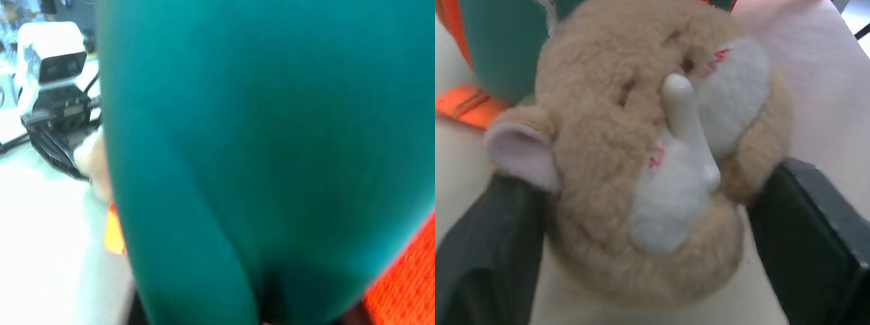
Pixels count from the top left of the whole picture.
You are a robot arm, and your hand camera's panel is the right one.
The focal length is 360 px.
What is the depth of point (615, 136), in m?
0.07
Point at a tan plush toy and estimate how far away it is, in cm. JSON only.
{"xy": [648, 141], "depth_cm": 7.3}
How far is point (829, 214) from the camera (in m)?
0.07
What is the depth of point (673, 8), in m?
0.09
